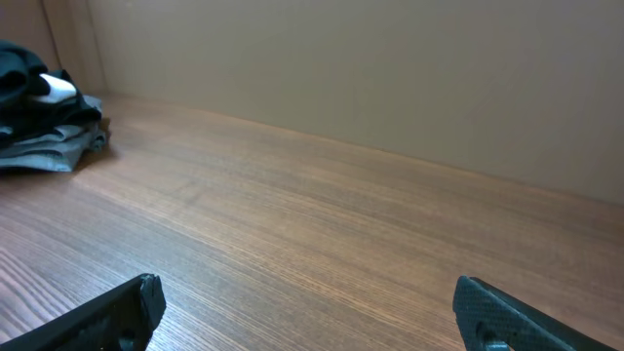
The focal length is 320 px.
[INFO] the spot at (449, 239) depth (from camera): 397 mm
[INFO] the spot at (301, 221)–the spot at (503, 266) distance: 242 mm
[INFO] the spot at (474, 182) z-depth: 530 mm
